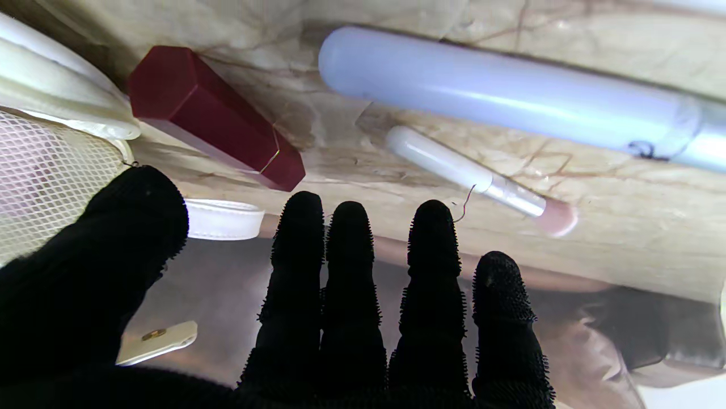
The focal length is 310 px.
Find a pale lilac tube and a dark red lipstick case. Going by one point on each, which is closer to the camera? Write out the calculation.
Pale lilac tube: pixel (499, 94), depth ≈ 6.6 cm
Dark red lipstick case: pixel (212, 116), depth ≈ 9.3 cm
Comparison: 6.6 < 9.3
Closer: pale lilac tube
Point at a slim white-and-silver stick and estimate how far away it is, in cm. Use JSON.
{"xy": [468, 179], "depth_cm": 12.2}
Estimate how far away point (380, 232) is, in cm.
39.2
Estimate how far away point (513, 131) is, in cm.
10.1
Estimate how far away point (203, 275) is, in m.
0.394
